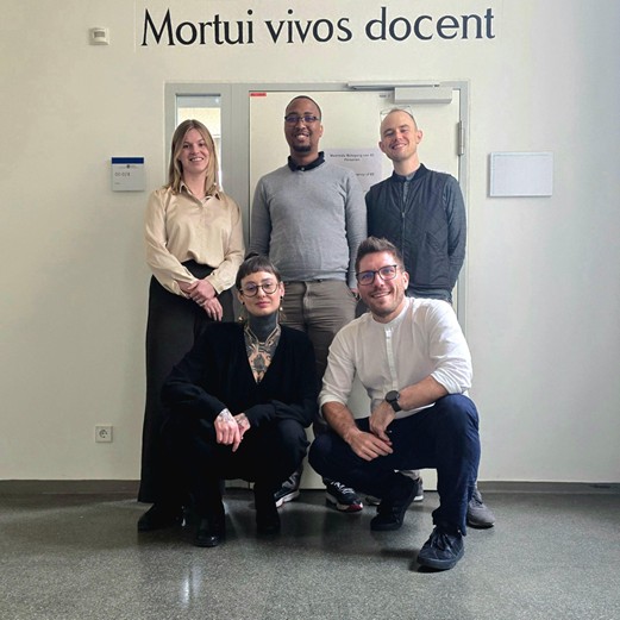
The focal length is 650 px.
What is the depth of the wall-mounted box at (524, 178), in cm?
319.7
